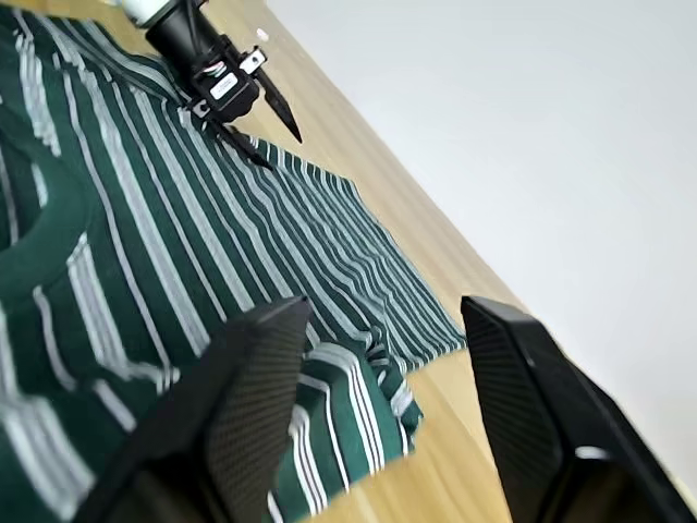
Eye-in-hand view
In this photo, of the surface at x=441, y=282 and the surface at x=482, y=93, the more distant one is the surface at x=482, y=93.
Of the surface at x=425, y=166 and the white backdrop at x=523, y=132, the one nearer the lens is the white backdrop at x=523, y=132.
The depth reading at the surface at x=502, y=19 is 627 mm.
